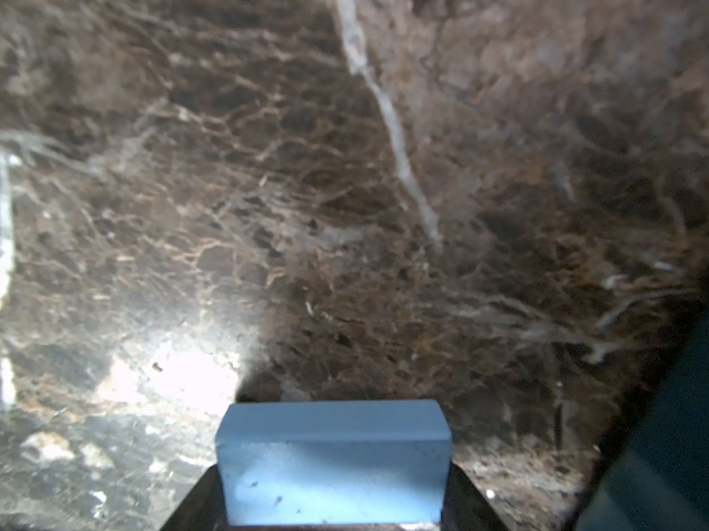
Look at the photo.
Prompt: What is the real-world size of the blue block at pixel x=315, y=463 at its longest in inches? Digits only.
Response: 2.4

